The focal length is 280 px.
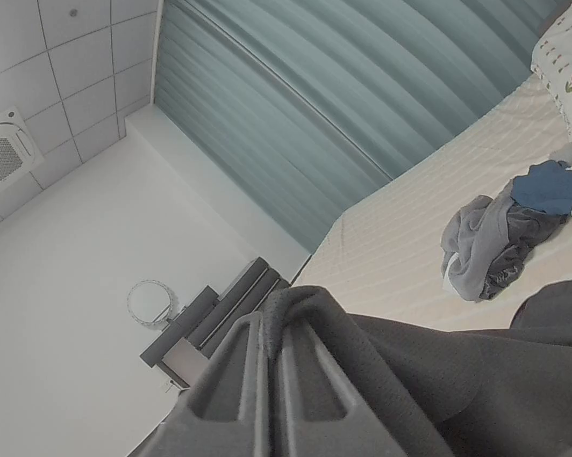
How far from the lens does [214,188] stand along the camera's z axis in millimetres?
3219

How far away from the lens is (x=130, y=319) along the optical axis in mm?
2798

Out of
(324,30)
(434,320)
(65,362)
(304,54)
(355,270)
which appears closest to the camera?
(434,320)

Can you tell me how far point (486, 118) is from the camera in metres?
1.062

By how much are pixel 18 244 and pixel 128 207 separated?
142.8 centimetres

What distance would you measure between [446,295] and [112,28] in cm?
289.3

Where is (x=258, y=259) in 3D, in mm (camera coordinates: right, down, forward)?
(-312, 360, 3209)

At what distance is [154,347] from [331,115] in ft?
8.644

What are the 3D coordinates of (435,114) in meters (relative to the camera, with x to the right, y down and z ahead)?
(0.946, -0.667, 1.527)

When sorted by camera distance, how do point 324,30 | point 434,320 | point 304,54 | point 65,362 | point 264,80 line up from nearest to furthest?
point 434,320
point 324,30
point 304,54
point 264,80
point 65,362

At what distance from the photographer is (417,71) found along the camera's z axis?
1.389 meters

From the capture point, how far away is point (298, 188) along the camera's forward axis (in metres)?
2.764

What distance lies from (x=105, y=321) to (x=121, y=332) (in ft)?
0.690

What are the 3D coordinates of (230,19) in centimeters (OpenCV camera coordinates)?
(-41.9, -161.6, 174.4)

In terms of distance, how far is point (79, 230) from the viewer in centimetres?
278.1

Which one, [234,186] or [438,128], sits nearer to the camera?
[438,128]

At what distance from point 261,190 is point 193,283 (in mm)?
1335

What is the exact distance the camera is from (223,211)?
3.193 m

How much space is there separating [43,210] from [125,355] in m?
1.936

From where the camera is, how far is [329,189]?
2.519 metres

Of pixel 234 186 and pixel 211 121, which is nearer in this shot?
pixel 211 121

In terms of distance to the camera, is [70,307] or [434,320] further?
[70,307]

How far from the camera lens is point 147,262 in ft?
9.927
